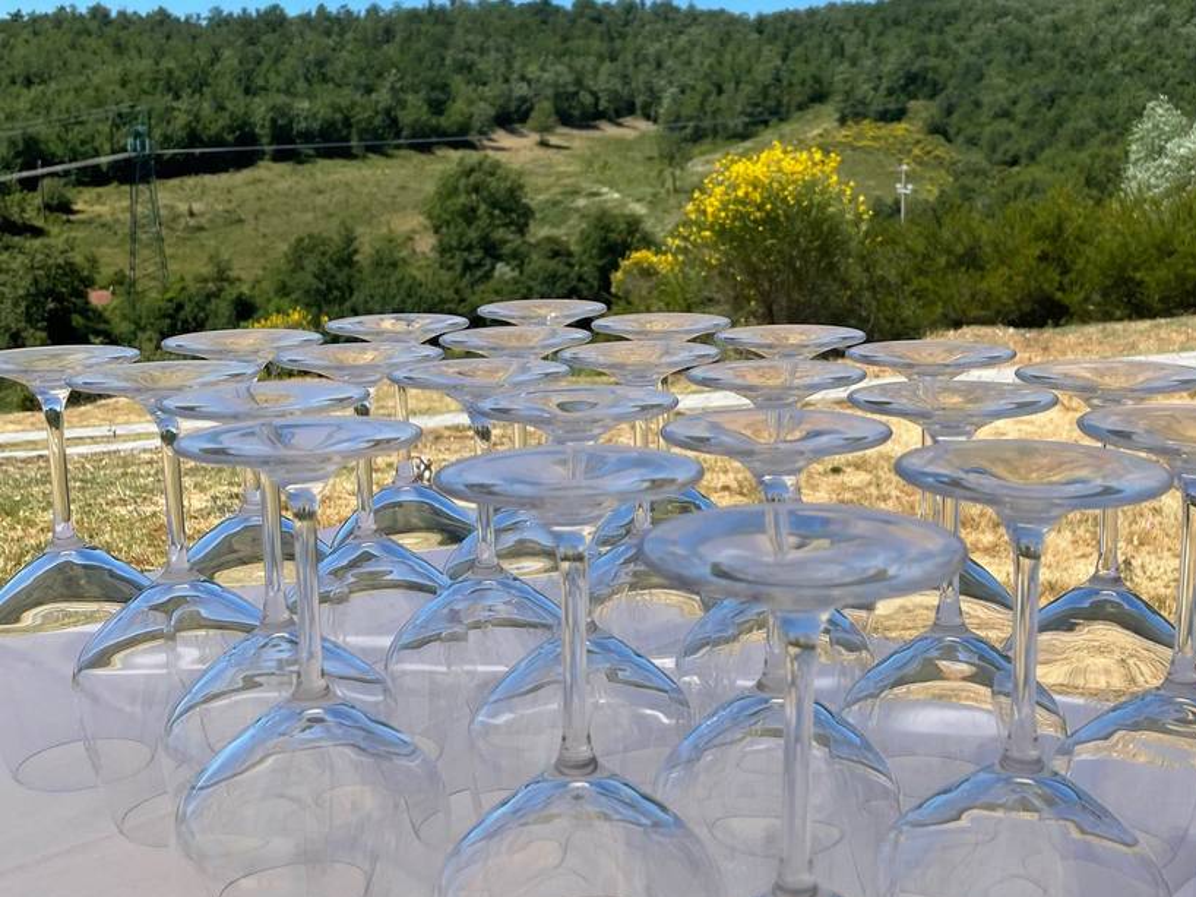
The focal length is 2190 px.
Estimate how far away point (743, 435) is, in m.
0.84
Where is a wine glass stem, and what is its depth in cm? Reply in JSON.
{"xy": [799, 757], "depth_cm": 69.1}
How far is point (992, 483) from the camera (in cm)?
75.6
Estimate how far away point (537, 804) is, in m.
0.79
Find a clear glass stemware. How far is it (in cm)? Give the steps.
Pixel: (152, 619)
Edges: (130, 839), (179, 360)
Size in the image = sqrt((179 - 130)**2 + (839 - 360)**2) = 481 px
Real size ~ 21.7 cm
Distance from the camera = focal length * real size / size in the image = 2190 * 21.7 / 481 = 98.8 cm
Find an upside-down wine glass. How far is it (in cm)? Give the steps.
Pixel: (755, 708)
Edges: (755, 888), (768, 414)
Size in the image = sqrt((768 - 755)**2 + (888 - 414)**2) = 474 px
Real size ~ 18.6 cm
Distance from the camera = focal length * real size / size in the image = 2190 * 18.6 / 474 = 85.9 cm
